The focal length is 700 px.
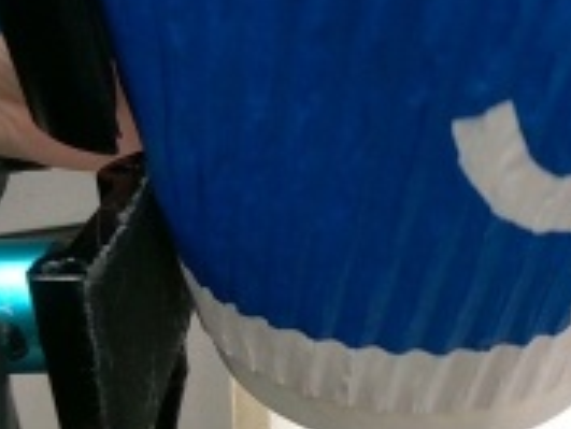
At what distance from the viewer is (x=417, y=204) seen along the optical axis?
68mm

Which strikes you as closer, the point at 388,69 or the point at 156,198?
the point at 388,69

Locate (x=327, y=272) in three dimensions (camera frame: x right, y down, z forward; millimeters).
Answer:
(5, 6, 76)

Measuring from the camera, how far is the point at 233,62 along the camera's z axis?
65 mm

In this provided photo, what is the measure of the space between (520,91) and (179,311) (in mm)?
61

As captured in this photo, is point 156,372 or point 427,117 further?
point 156,372

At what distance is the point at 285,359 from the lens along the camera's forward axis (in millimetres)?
88

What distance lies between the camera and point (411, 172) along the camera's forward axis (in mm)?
66

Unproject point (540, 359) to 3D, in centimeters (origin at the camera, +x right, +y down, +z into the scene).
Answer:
(3.1, 1.8, 8.2)

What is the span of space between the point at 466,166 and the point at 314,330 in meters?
0.029

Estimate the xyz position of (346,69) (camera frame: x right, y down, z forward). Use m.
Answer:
(0.006, -0.013, 0.062)

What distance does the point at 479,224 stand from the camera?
0.069 m

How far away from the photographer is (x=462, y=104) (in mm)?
61

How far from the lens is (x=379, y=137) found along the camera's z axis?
6.5 cm

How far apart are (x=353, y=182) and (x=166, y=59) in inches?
0.85

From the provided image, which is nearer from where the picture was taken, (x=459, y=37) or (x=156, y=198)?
(x=459, y=37)

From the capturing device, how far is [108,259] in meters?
0.082

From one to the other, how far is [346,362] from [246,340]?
1.4cm

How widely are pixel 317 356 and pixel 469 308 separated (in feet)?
0.065

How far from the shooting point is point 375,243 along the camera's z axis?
0.072m
